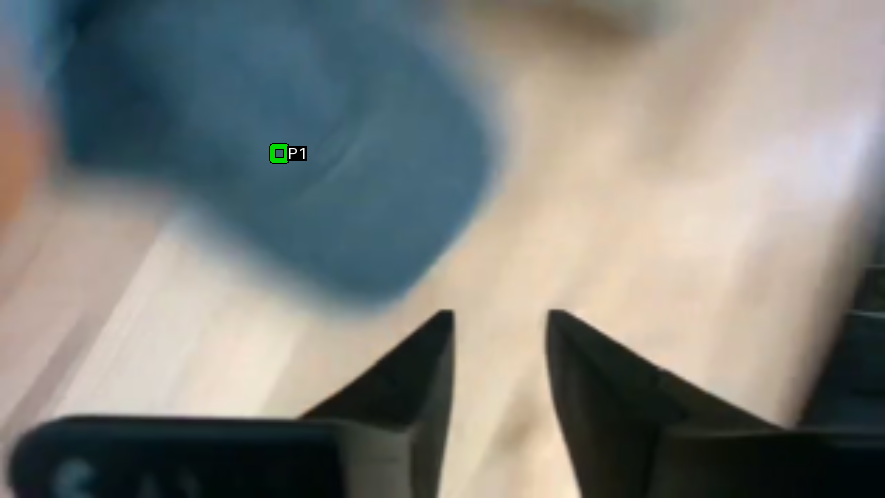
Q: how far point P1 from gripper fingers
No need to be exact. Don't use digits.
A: nineteen centimetres
